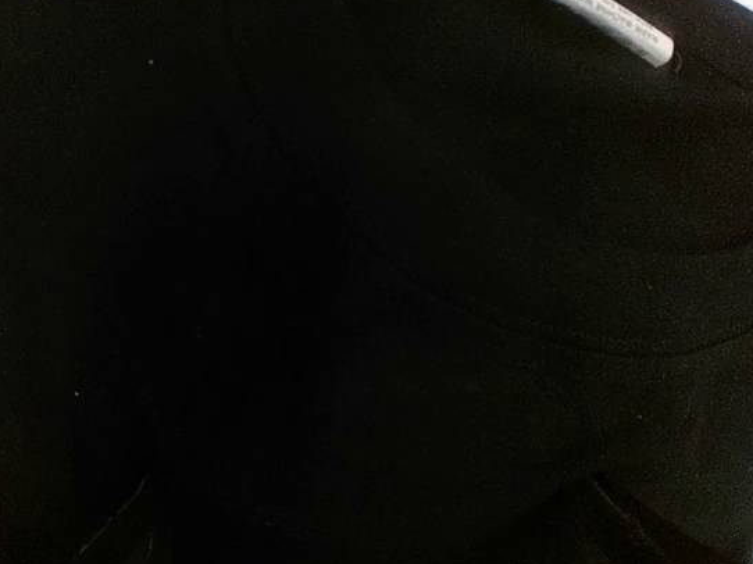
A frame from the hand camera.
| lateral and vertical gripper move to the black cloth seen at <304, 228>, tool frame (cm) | 1.2 left, 5.6 up |
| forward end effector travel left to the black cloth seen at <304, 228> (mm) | 19 |
